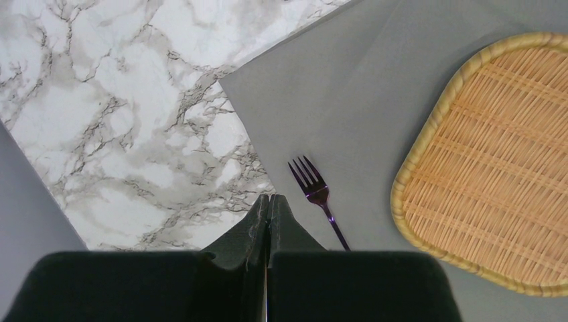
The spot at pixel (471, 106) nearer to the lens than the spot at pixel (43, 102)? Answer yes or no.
yes
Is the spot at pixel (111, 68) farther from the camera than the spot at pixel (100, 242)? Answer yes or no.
no
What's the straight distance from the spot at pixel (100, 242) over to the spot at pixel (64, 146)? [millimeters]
133
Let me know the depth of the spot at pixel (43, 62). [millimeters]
321
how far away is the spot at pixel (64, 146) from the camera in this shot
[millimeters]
349
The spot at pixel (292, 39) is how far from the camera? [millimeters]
262
